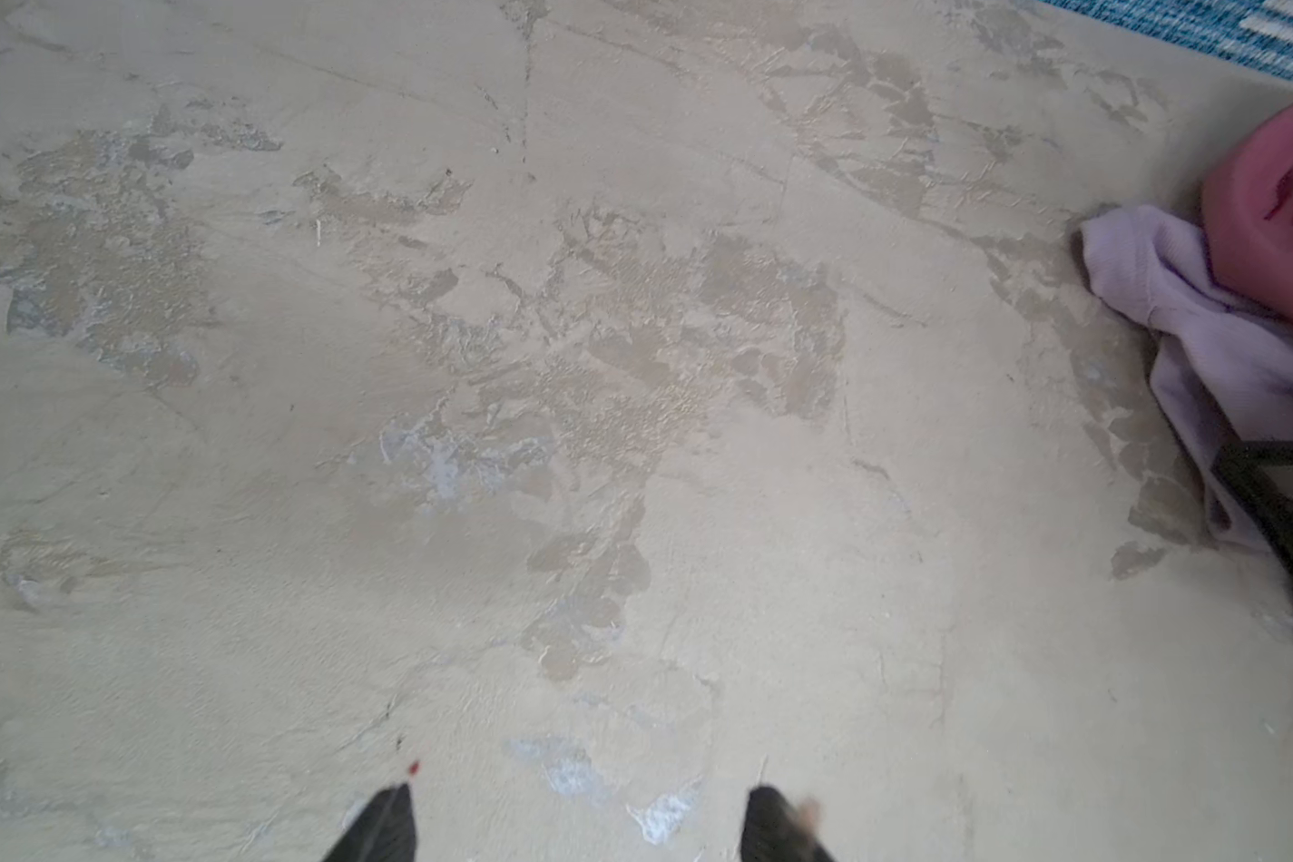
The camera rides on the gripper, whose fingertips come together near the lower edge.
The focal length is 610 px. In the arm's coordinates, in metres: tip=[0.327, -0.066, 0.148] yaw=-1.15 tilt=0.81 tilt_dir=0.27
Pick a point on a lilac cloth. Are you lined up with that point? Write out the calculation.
Lilac cloth: at (1248, 381)
Going straight down, the gripper lands at: (512, 757)
Gap right in the image ≈ 0.370 m
Gap up in the image ≈ 0.161 m
Image right, in the arm's axes = (cos(yaw), sin(yaw)) = (cos(-1.15), sin(-1.15)) = (0.408, -0.913)
Image up, in the arm's axes = (-sin(yaw), cos(yaw)) = (0.913, 0.408)
Move = gap right × image right + gap up × image up = 0.370 × (0.408, -0.913) + 0.161 × (0.913, 0.408) = (0.298, -0.272) m
Target = tip + move = (0.327, -0.066) + (0.298, -0.272) = (0.625, -0.338) m
Length of the move = √(0.298² + (-0.272)²) = 0.403 m
Lined up (within 0.02 m)? 0.403 ≥ 0.02, so no
